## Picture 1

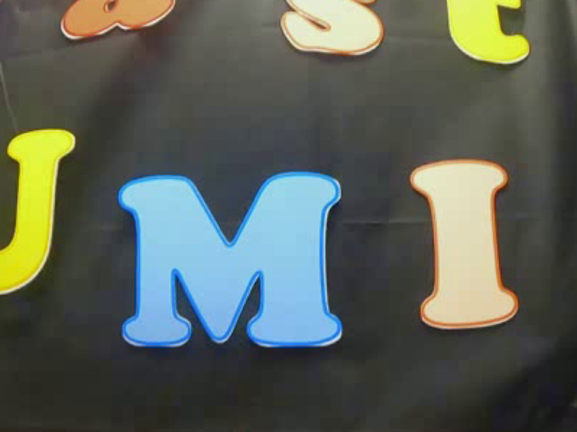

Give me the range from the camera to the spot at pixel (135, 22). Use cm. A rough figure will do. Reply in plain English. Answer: Maybe 78 cm.
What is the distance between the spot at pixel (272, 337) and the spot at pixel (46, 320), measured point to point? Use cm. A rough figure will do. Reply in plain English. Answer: About 38 cm.
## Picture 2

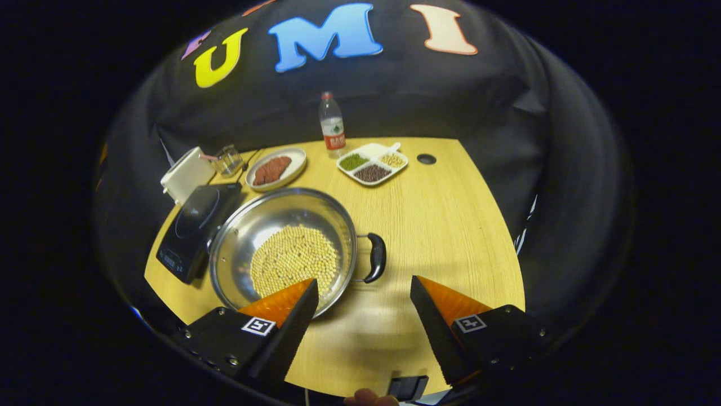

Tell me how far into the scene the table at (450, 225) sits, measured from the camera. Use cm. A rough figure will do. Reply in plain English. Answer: About 31 cm from the camera.
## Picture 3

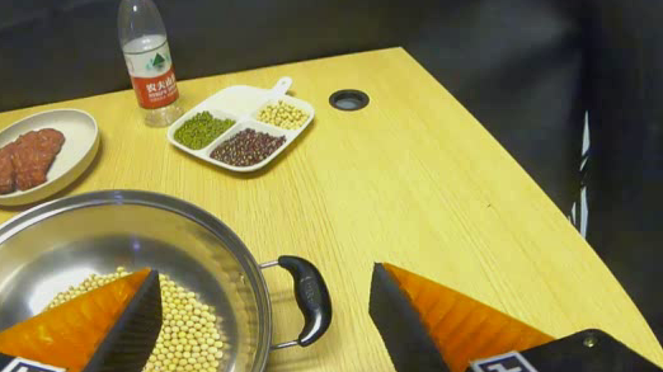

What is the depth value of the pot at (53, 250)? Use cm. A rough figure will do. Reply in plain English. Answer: I'd say 31 cm.
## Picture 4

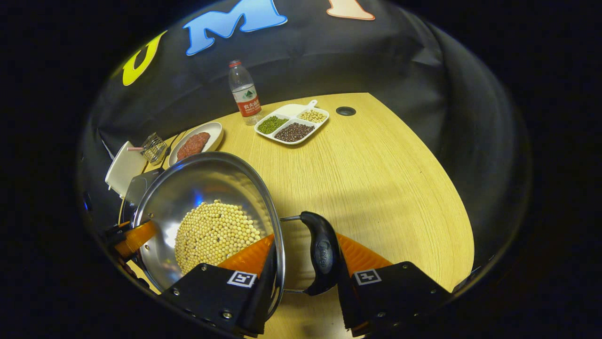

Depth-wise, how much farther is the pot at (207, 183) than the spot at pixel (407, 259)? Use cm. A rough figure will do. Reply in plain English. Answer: Looks like 7 cm.
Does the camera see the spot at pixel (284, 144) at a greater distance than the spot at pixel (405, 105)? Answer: No.
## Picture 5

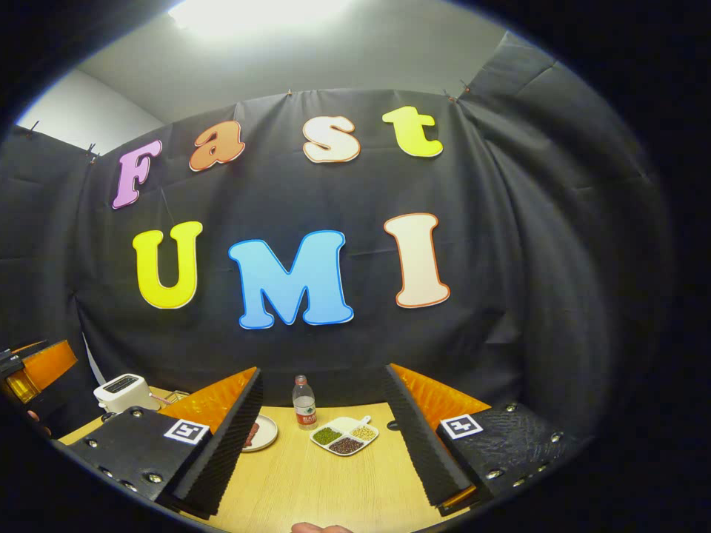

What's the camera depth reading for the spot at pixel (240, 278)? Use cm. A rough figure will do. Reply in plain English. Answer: I'd say 65 cm.
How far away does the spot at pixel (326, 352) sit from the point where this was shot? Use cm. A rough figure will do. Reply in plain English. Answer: Looks like 67 cm.
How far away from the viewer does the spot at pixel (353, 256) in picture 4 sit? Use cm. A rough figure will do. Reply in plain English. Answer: I'd estimate 9 cm.
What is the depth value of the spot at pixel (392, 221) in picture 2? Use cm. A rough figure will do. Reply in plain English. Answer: Maybe 34 cm.
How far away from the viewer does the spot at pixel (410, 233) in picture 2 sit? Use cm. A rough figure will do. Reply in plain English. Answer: 32 cm from the camera.
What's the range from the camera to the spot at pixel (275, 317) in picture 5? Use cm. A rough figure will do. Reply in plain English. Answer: That's 66 cm.
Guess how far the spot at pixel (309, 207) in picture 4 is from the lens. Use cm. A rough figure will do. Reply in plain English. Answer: The camera is 22 cm from the spot at pixel (309, 207) in picture 4.
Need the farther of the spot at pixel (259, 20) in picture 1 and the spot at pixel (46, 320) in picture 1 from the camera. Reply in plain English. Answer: It would be the spot at pixel (259, 20) in picture 1.
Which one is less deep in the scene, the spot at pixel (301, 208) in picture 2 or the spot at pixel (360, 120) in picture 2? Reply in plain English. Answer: The spot at pixel (301, 208) in picture 2 sits closer.
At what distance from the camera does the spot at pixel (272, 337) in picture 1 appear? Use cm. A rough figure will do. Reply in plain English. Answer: The camera is 69 cm from the spot at pixel (272, 337) in picture 1.
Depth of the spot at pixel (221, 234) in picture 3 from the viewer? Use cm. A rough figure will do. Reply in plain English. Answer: About 30 cm.
